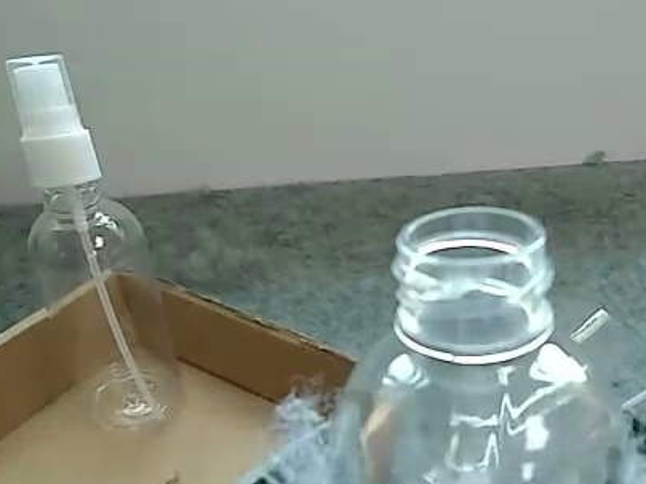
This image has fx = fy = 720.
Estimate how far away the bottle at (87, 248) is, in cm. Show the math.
Actual span: about 14.8 cm
Edge pixels: (35, 56), (138, 431)
Span in the image = sqrt((138 - 35)^2 + (431 - 56)^2) = 389 px
Depth = focal length * actual span / span in the image = 720 * 14.8 / 389 = 27.4 cm
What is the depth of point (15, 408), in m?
0.298
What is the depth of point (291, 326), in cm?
35.9
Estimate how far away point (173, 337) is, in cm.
33.0
